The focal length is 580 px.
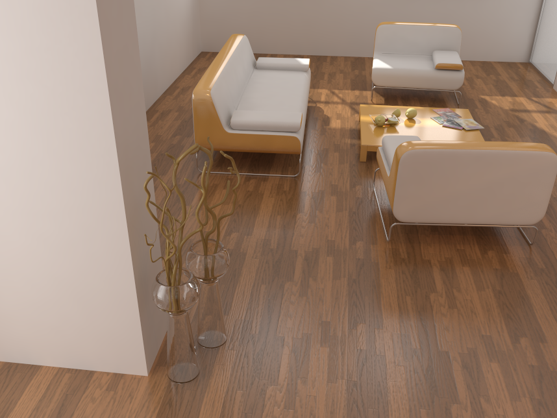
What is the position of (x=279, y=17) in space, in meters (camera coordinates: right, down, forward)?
(0.01, -2.49, 7.57)

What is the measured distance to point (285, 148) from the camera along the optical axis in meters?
4.35

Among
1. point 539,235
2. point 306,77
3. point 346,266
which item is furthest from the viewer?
point 306,77

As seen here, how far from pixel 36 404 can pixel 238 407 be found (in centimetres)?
88

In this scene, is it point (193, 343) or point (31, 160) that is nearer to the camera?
point (31, 160)

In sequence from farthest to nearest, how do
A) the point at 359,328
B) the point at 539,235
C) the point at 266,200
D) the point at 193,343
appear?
the point at 266,200, the point at 539,235, the point at 359,328, the point at 193,343

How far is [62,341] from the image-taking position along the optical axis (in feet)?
8.42

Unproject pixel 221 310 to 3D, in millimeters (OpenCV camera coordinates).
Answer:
(-271, 485, 2731)

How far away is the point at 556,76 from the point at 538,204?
3.69 meters

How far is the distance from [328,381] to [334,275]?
2.74 ft

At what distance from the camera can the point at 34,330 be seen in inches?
101

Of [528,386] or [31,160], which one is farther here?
[528,386]

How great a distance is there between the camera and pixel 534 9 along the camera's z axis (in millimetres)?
7200

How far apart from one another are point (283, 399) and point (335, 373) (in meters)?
0.29

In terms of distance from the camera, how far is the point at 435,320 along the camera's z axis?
118 inches

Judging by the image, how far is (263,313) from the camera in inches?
119

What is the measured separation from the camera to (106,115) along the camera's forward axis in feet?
6.60

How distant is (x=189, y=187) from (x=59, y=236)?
204cm

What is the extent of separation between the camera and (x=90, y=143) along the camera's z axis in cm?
207

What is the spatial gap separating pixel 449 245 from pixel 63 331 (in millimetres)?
2328

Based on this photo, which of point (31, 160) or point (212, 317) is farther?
point (212, 317)

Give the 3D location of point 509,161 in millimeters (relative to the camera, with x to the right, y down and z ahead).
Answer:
(1314, -271, 3321)

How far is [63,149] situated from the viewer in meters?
2.09
